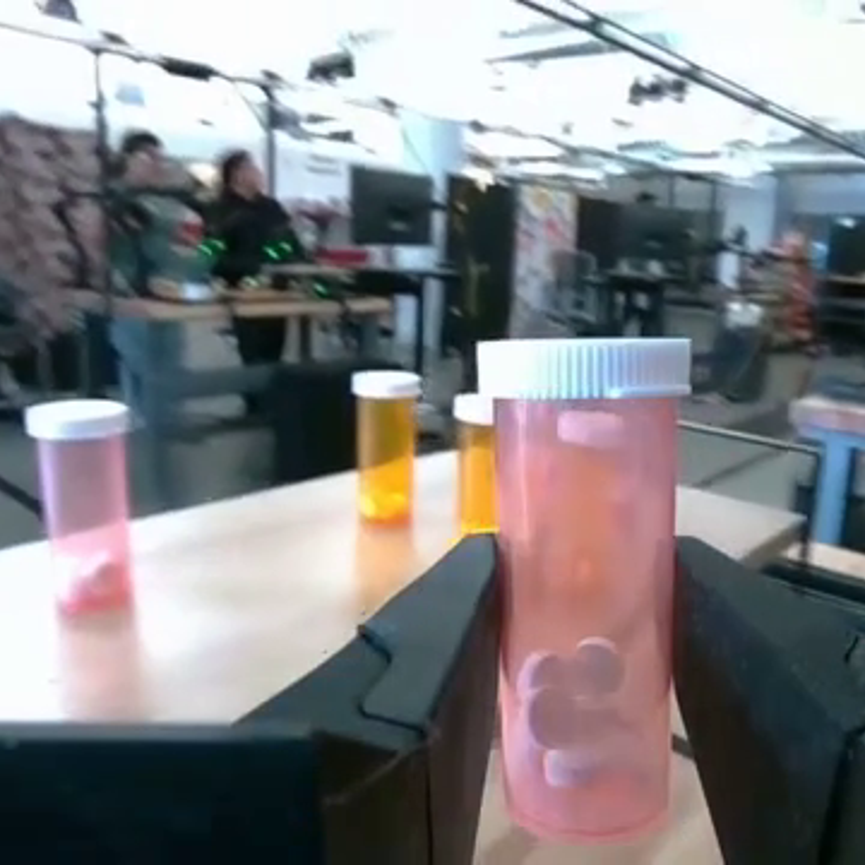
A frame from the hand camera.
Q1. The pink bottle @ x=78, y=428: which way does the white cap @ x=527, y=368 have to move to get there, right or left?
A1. left

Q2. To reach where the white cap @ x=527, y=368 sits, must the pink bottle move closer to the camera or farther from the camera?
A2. closer

